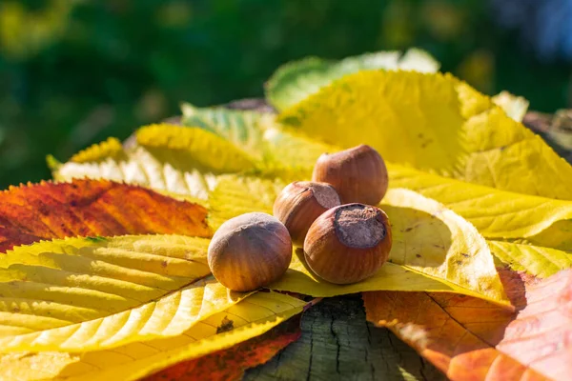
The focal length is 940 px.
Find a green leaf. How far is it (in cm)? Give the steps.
Position in the image: (329, 71)
Edge pixels: (266, 87), (428, 54)
Size in pixels = sqrt((428 - 266)^2 + (87 - 54)^2) = 165 px
Real size: about 5.6 cm
Depth = focal length * real size / size in pixels = 940 * 5.6 / 165 = 31.9 cm
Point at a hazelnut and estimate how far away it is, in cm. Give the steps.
Position in the image: (348, 243)
Edge pixels: (308, 265), (388, 221)
Size in pixels = sqrt((388 - 308)^2 + (265 - 221)^2) = 91 px
Real size: about 1.9 cm
Depth = focal length * real size / size in pixels = 940 * 1.9 / 91 = 19.6 cm
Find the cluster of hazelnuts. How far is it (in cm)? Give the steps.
Position in the image: (311, 227)
Edge pixels: (214, 272), (385, 190)
Size in pixels = sqrt((385 - 214)^2 + (272 - 190)^2) = 190 px
Real size: about 4.1 cm
Depth = focal length * real size / size in pixels = 940 * 4.1 / 190 = 20.3 cm
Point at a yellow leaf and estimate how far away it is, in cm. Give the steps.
Position in the image: (412, 250)
Edge pixels: (212, 207), (495, 270)
Size in pixels = sqrt((495 - 212)^2 + (270 - 207)^2) = 290 px
Real size: about 6.5 cm
Depth = focal length * real size / size in pixels = 940 * 6.5 / 290 = 21.1 cm
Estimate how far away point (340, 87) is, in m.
0.257
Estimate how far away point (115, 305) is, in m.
0.197
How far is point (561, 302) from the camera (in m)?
0.191
